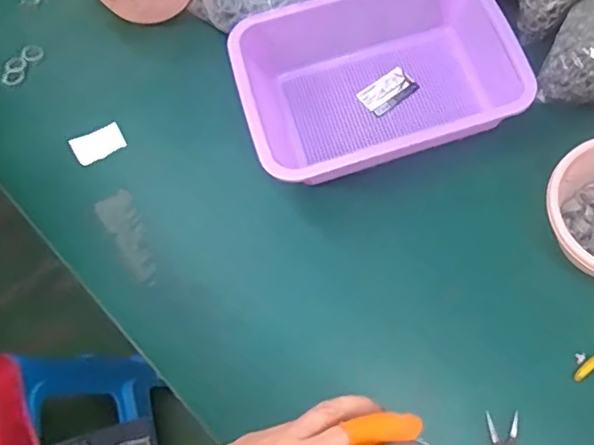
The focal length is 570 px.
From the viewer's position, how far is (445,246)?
61.7 centimetres

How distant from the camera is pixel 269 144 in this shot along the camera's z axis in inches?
24.05

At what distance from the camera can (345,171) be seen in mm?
647

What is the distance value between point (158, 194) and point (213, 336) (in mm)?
185

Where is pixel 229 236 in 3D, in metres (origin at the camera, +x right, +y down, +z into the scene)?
(-0.067, 0.014, 0.646)

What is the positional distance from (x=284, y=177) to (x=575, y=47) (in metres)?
0.364

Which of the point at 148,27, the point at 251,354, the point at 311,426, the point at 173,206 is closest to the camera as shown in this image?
the point at 311,426

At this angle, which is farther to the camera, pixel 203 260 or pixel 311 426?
pixel 203 260

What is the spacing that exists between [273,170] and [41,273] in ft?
3.270

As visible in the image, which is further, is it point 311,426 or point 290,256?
point 290,256

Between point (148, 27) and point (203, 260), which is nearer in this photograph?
point (203, 260)

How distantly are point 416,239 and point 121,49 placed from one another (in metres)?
0.461

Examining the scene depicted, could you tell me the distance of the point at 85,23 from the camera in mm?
804

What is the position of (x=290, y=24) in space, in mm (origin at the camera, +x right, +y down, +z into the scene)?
(-4, -232, 678)

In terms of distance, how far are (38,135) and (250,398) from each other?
438 mm

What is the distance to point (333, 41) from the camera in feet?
2.375

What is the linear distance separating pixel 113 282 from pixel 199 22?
353 millimetres

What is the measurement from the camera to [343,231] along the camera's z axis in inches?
24.63

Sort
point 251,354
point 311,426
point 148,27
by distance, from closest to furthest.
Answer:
point 311,426
point 251,354
point 148,27

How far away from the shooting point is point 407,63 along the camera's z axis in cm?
70.9

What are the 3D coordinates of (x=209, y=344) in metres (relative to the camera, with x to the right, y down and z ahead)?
(-0.082, 0.122, 0.618)

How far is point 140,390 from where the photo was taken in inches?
47.71

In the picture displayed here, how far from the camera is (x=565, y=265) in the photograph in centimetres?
57.1
